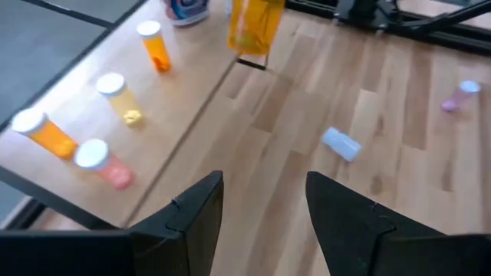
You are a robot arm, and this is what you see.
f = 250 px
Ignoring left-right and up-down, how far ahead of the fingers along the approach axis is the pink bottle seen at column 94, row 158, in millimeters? 87 millimeters
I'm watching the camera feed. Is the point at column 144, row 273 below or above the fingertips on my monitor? below
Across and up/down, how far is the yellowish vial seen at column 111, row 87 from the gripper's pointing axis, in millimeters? left 143 millimeters; up 22 millimeters
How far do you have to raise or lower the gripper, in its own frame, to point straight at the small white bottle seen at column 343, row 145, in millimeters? down 94 millimeters
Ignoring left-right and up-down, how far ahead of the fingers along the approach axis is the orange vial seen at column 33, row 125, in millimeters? 115 millimeters
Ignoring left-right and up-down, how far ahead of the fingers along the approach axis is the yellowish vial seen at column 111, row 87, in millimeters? 147 millimeters
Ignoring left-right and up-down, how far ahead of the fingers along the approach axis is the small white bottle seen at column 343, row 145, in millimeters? 291 millimeters
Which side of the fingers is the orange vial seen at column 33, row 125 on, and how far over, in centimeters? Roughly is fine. left 20 centimeters
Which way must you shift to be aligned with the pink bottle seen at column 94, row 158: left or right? left
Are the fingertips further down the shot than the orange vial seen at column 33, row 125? yes
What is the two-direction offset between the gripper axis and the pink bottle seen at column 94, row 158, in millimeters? left 135 millimeters; down 27 millimeters
